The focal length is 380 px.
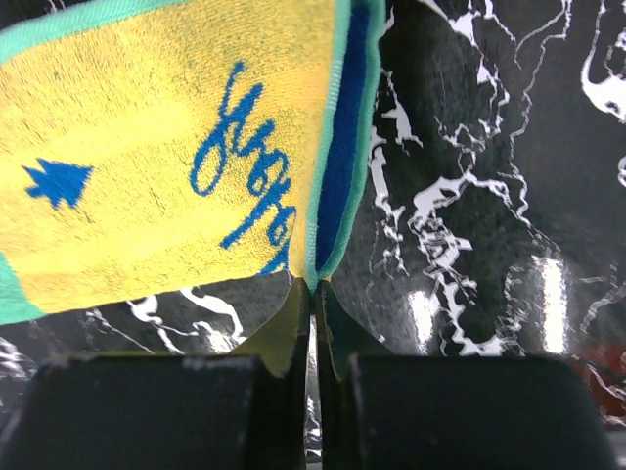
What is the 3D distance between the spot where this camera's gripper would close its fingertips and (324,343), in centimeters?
6.2

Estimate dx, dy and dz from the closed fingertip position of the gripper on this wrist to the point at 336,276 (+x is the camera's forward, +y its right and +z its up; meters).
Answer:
(0.062, 0.013, -0.001)

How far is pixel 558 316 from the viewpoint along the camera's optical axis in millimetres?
215

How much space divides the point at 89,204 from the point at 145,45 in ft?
0.278

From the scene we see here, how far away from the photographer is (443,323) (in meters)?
0.224

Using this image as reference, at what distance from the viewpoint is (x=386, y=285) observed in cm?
21.2

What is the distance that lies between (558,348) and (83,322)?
0.298 meters

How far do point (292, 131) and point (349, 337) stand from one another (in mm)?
104

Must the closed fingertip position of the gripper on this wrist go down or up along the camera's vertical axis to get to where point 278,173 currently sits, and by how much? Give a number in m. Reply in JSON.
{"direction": "up", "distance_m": 0.049}

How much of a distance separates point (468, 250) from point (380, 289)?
5.1 cm

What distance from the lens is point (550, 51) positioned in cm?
14.7

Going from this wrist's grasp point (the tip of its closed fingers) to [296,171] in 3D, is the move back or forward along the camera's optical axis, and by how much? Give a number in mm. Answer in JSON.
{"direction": "forward", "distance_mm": 23}

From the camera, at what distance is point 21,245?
206mm

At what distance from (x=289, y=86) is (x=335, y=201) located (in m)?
0.051

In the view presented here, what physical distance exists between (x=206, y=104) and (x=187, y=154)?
0.083ft

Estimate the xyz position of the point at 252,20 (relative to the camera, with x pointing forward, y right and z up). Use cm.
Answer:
(14.7, -2.5, 8.5)

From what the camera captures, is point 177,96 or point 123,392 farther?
point 177,96

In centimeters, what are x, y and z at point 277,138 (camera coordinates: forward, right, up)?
(16.8, -1.7, 4.4)

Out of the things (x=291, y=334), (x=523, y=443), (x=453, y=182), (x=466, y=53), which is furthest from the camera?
(x=453, y=182)

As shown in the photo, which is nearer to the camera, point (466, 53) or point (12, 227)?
point (466, 53)

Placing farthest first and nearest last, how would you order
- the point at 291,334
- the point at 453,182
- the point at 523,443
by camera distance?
the point at 453,182 → the point at 291,334 → the point at 523,443

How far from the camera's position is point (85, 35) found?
6.03 inches

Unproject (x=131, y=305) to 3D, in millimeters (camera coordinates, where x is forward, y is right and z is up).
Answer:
(235, -114, -41)

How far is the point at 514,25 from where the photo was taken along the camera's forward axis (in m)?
0.143

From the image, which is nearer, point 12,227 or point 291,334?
point 291,334

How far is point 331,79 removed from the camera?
0.480 ft

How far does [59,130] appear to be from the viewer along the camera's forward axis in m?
0.174
